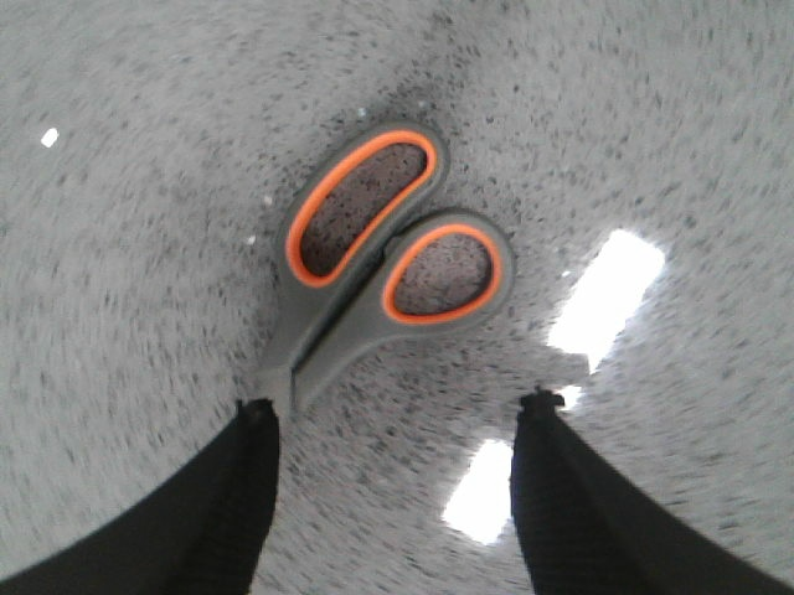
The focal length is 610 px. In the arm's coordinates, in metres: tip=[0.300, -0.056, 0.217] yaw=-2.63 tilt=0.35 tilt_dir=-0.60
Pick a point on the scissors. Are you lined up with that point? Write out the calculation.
Scissors: pixel (340, 312)
Spot straight below the gripper: (436, 350)
Error right in the image: about -0.035 m
Error up in the image: about 0.013 m
Image right, in the arm's axes = (cos(yaw), sin(yaw)) = (cos(-2.63), sin(-2.63)) = (-0.872, -0.490)
Image up, in the arm's axes = (-sin(yaw), cos(yaw)) = (0.490, -0.872)
Move = error right * image right + error up * image up = -0.035 * (-0.872, -0.490) + 0.013 * (0.490, -0.872) = (0.037, 0.006) m
Goal = tip + move = (0.300, -0.056) + (0.037, 0.006) = (0.337, -0.050) m
Length of the move = sqrt(0.037^2 + 0.006^2) = 0.037 m
Lined up (within 0.02 m)? 0.037 >= 0.02, so no
